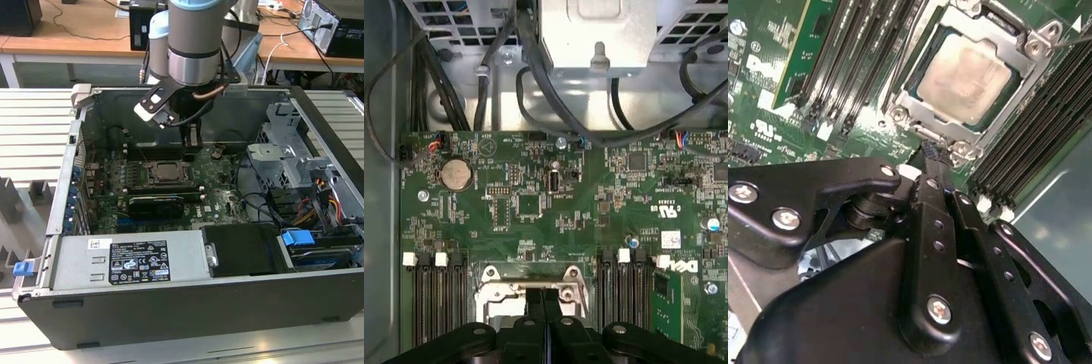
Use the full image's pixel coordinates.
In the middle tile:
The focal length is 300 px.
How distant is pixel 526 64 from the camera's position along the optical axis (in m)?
0.222

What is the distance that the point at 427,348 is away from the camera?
92 millimetres

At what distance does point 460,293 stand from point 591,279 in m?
0.089

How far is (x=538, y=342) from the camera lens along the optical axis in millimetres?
95

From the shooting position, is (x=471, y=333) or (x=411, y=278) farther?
(x=411, y=278)

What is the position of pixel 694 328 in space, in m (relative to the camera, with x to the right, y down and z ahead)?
(0.100, 0.098, 0.207)

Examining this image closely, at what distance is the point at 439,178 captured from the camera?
19.4 cm

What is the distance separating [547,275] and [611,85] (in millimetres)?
143

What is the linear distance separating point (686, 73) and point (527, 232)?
14.6 cm

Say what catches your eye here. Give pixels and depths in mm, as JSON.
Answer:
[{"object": "coin battery", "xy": [456, 176], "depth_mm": 196}, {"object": "motherboard", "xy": [535, 206], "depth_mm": 204}]

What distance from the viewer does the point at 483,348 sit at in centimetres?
9.9

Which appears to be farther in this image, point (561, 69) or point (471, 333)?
point (561, 69)

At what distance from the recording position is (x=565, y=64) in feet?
0.415

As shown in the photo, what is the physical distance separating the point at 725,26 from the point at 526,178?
0.158m

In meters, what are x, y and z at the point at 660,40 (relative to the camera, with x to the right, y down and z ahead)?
(0.079, -0.098, 0.214)

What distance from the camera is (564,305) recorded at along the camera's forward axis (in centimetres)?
19.4

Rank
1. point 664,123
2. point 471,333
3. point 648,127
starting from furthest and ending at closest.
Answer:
point 648,127 → point 664,123 → point 471,333

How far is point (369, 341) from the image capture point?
0.163 metres
